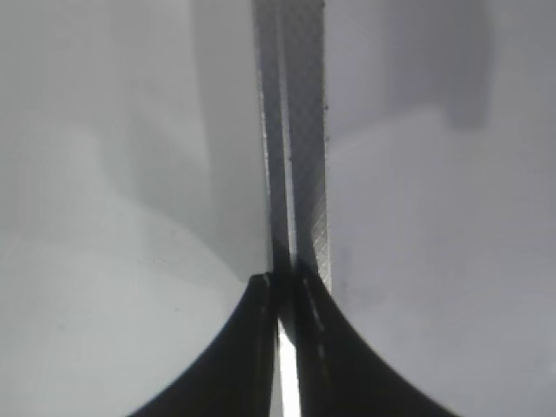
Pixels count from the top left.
Q1. Need depth of the spot at pixel (417, 80) from the camera. [meters]
A1. 0.112 m, roughly.

Q2. Need depth of the spot at pixel (255, 306) from the camera. [meters]
A2. 0.097 m, roughly.

Q3. Need depth of the spot at pixel (175, 322) from the camera. [meters]
A3. 0.129 m, roughly.

Q4. Need depth of the spot at pixel (472, 33) from the camera. [meters]
A4. 0.109 m, roughly.

